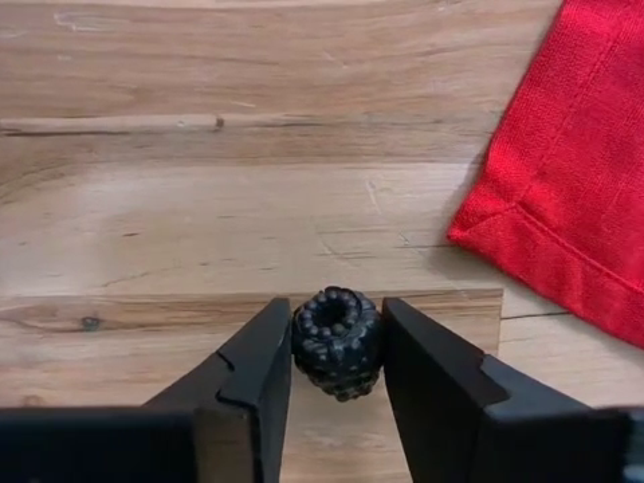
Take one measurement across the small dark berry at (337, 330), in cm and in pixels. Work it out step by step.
Actual size ≈ 2.7 cm
Endpoints: (337, 287), (337, 399)
Size in pixels = 399 - 287 = 112 px
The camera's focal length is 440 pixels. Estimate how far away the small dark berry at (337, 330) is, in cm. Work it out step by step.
Depth = focal length · actual size / size in pixels = 440 · 2.7 / 112 = 10.6 cm
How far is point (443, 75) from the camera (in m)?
0.101
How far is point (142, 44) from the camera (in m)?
0.099
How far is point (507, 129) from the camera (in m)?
0.102
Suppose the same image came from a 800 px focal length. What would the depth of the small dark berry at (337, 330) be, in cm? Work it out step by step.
Depth = focal length · actual size / size in pixels = 800 · 2.7 / 112 = 19.3 cm
